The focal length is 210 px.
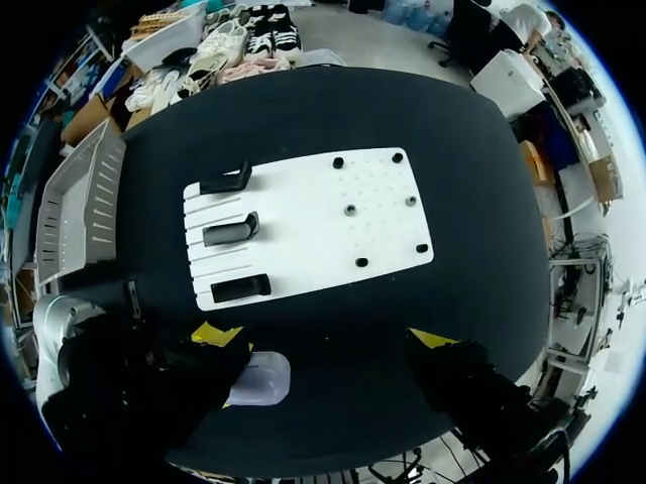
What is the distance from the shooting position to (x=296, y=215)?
9.25 inches

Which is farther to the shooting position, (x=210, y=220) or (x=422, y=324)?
(x=422, y=324)

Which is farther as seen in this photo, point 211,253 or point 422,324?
point 422,324

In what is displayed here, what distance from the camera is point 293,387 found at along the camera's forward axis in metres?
0.232

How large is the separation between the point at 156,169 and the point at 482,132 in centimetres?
58.5

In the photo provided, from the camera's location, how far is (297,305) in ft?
0.782

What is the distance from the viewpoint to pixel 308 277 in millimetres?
234

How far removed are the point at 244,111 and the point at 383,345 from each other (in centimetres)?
37.8

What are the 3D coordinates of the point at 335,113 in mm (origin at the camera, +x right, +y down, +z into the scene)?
(12, -200, 257)

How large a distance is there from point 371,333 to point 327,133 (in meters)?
0.265

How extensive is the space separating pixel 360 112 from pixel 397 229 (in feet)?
0.599

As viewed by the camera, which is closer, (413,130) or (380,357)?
(380,357)

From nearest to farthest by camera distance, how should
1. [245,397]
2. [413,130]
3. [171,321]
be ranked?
1. [245,397]
2. [171,321]
3. [413,130]

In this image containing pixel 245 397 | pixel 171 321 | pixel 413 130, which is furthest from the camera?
pixel 413 130

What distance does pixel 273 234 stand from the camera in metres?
0.231

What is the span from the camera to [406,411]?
245mm

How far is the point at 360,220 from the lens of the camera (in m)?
0.242

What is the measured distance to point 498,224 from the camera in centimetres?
27.8

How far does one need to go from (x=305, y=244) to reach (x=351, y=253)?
0.053 meters

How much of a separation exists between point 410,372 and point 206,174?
1.269 feet

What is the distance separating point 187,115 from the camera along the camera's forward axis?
235mm

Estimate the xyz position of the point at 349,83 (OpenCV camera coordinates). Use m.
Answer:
(0.036, -0.278, 0.264)

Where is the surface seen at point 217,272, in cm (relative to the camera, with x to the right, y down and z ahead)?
(-12.7, 2.3, 22.3)
